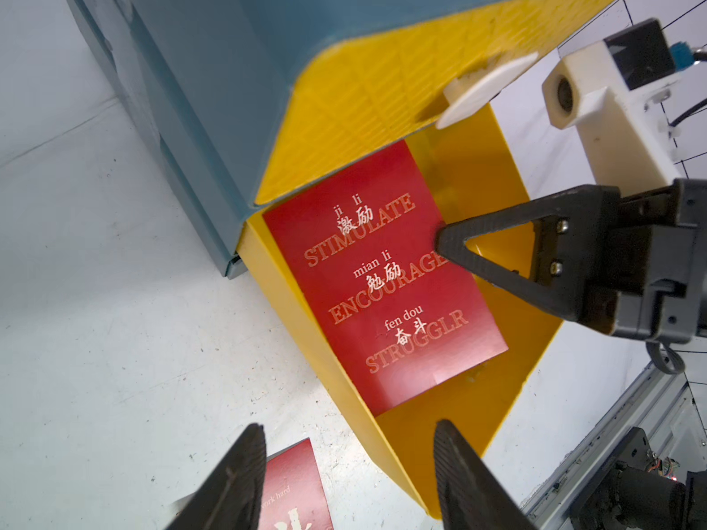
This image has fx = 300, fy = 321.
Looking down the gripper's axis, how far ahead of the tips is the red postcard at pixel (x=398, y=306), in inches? 3.8 inches more.
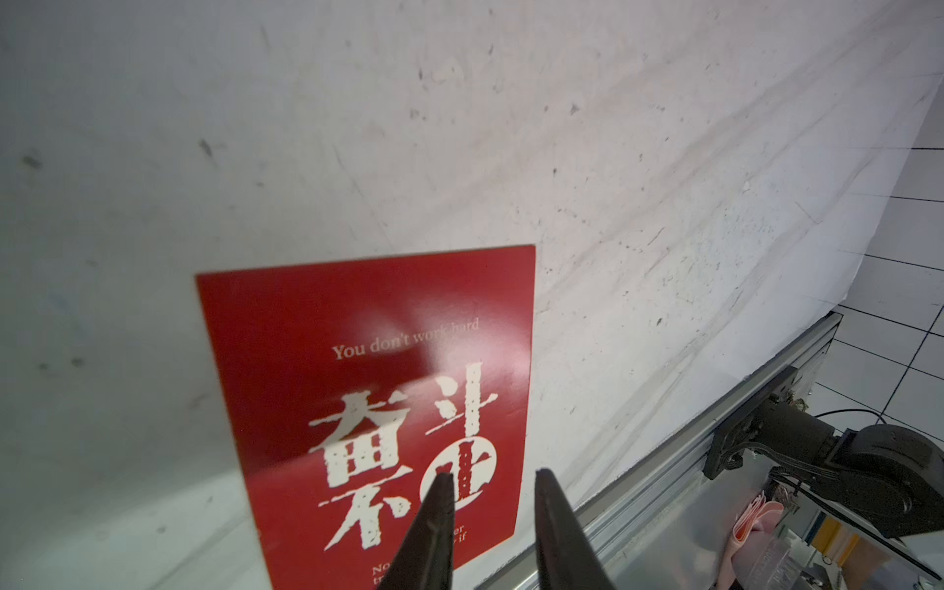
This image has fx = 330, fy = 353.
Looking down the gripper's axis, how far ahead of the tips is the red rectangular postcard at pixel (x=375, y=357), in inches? 0.9 inches more.
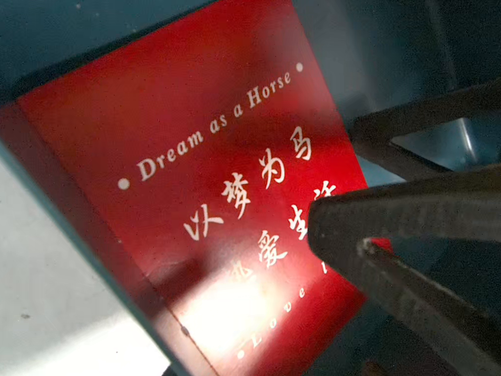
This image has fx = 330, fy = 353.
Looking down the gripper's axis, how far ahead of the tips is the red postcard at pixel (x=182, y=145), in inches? 1.7 inches more.
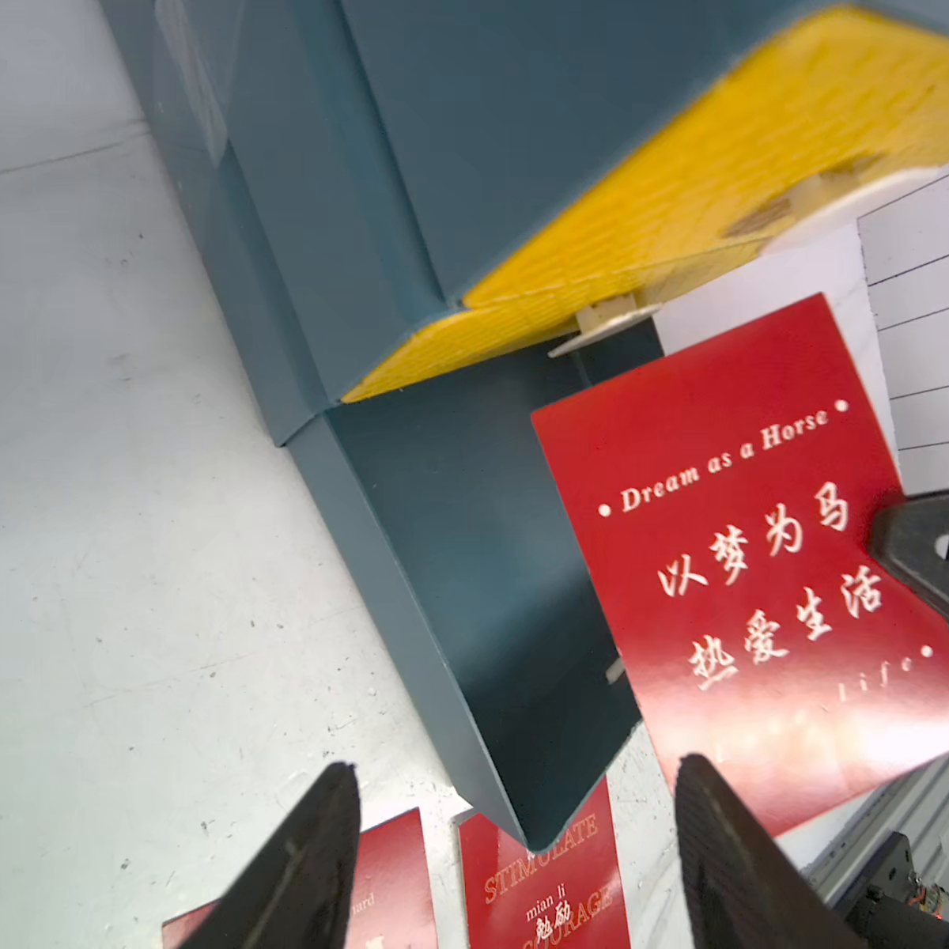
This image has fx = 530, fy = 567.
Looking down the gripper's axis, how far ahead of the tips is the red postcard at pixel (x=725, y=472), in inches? 3.0 inches more.
